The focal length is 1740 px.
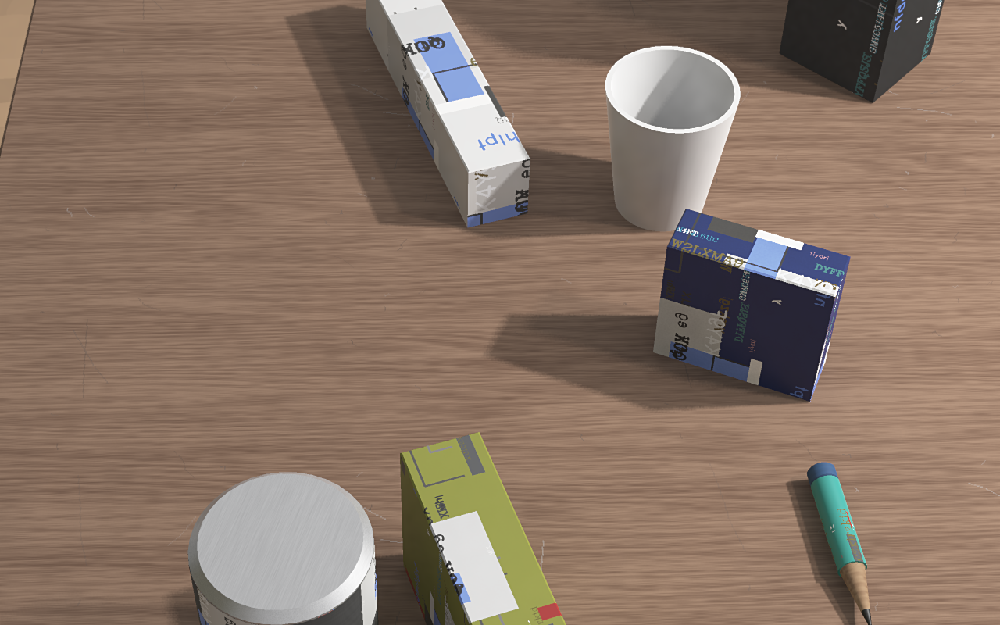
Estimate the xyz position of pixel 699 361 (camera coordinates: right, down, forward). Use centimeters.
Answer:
(10.4, 2.5, 90.1)

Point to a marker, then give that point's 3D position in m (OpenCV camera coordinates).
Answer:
(841,533), at (0.161, 0.104, 0.818)

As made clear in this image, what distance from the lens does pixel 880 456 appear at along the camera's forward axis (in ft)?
2.844

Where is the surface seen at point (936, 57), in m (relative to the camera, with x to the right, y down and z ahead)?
(0.273, -0.159, 1.084)

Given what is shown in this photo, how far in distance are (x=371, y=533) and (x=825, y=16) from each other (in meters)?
0.498

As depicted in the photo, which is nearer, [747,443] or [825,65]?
[747,443]

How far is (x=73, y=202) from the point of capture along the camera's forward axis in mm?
978

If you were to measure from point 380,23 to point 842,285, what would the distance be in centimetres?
35.1

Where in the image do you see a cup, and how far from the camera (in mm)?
[665, 156], 921 mm

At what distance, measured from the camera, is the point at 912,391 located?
0.896 metres

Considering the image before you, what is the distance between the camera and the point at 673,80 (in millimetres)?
964

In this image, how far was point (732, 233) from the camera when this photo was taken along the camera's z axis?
85.9 cm

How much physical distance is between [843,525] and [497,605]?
0.204 metres

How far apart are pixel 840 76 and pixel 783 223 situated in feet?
0.430

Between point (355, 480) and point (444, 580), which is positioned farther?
point (355, 480)

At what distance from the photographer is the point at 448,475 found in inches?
29.31

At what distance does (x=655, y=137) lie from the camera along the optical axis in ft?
2.986

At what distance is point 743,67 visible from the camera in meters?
1.073

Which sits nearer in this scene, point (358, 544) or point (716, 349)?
point (358, 544)
